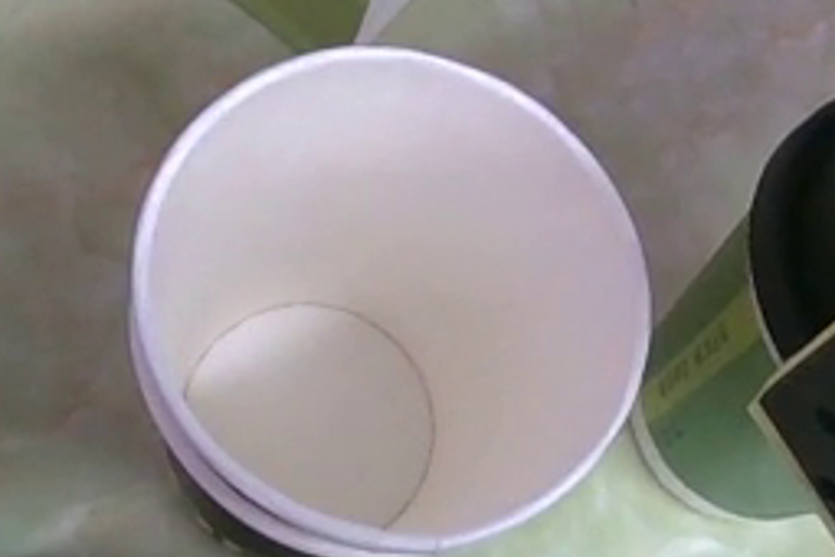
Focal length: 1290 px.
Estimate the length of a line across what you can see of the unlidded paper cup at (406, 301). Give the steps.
Actual size ≈ 8.8 cm
Edges: (132, 323), (647, 283)
Size in the image = √((647 − 132)² + (323 − 283)²) = 517 px
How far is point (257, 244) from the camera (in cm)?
27.4
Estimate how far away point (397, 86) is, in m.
0.23
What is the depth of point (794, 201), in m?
0.26
